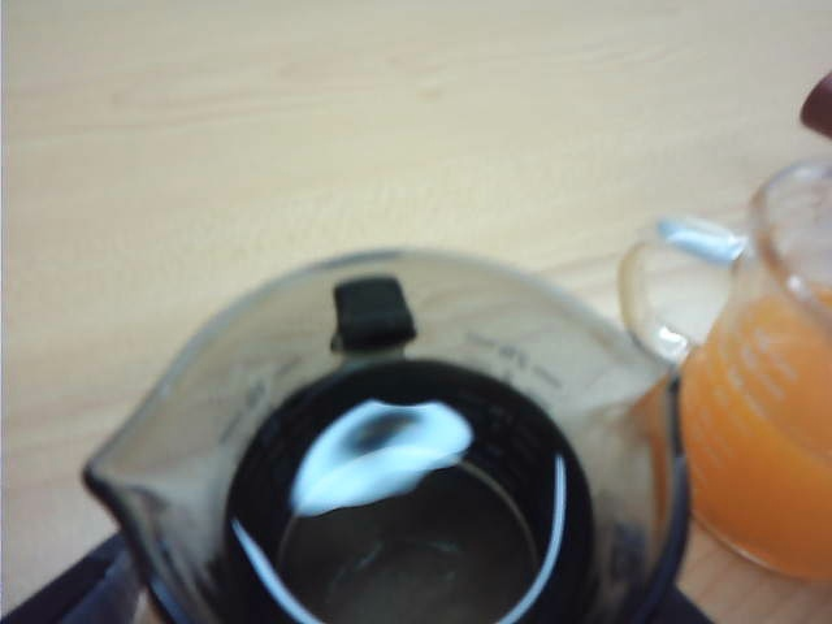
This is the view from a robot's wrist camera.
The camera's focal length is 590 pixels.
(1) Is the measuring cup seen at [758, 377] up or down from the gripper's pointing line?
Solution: up
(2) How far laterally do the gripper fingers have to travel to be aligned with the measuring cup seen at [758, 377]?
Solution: right 64 millimetres
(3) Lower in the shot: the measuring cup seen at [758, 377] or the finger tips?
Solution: the finger tips
